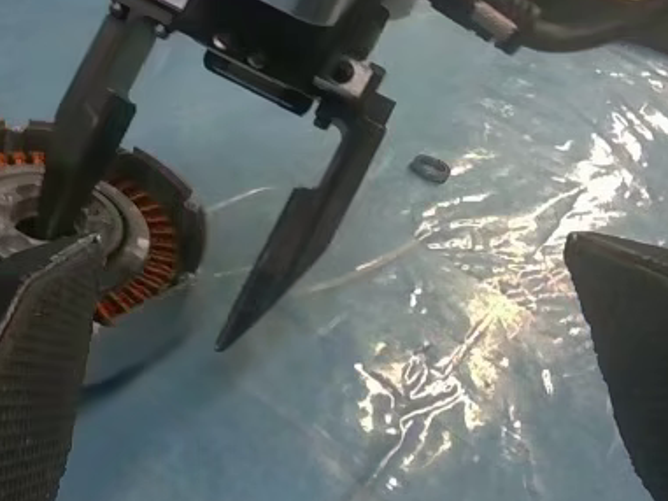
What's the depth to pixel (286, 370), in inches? ~9.2 inches
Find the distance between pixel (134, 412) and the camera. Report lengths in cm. ~19.8 centimetres
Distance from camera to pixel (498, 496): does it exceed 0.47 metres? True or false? false
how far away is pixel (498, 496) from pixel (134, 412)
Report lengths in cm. ~11.5 centimetres
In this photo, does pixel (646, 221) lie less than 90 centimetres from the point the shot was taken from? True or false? true
